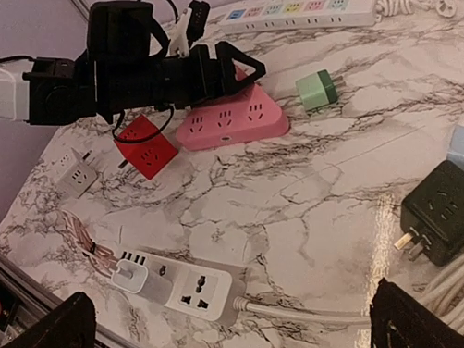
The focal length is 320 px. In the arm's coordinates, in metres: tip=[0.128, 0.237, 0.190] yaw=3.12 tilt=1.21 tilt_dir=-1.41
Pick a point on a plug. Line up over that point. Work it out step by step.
Plug: at (444, 211)
Spot straight below the gripper: (329, 347)
Error right in the image ~ 0.111 m
Error up in the image ~ 0.070 m
Image right, in the arm's axes = (cos(yaw), sin(yaw)) = (cos(3.12), sin(3.12)) = (-1.000, 0.022)
Image up, in the arm's axes = (-sin(yaw), cos(yaw)) = (-0.022, -1.000)
Move = error right * image right + error up * image up = 0.111 * (-1.000, 0.022) + 0.070 * (-0.022, -1.000) = (-0.113, -0.068) m
New position = tip + move = (0.128, 0.237) + (-0.113, -0.068) = (0.015, 0.169) m
Distance to move = sqrt((-0.113)**2 + (-0.068)**2) = 0.132 m
Lined up before moving (within 0.02 m)? 0.132 >= 0.02, so no
